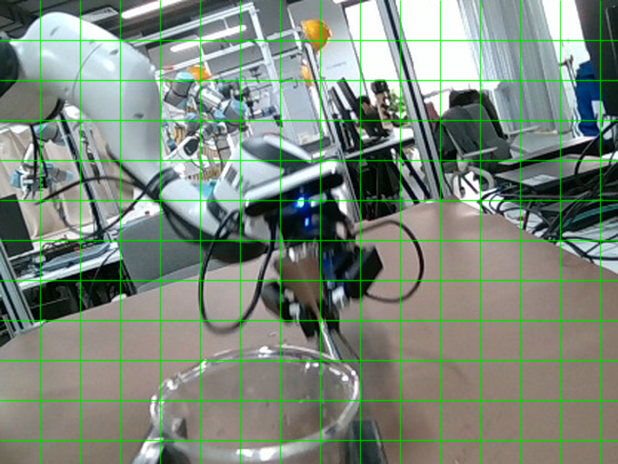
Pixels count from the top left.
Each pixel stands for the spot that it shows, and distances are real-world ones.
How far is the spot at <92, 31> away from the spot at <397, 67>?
Around 839 millimeters.

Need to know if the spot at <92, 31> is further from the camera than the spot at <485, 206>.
No.

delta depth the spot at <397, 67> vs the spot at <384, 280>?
Around 455 millimeters.

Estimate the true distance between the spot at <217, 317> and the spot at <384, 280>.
Around 320 millimeters.

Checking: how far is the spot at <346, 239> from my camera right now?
Around 626 millimeters.

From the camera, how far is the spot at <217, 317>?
Around 1062 millimeters.

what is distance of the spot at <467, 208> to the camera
Around 1301 millimeters.

